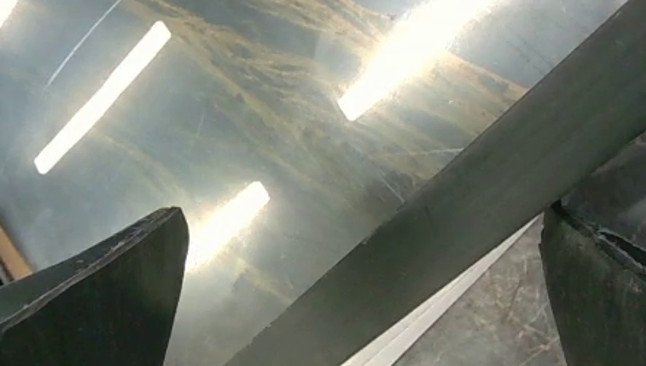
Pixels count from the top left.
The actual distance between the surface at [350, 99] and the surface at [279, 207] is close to 4.3 cm.
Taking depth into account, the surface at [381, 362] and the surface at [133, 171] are 11.1 cm apart.
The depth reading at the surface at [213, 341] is 22.3 cm.
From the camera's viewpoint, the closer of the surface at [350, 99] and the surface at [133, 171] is the surface at [350, 99].
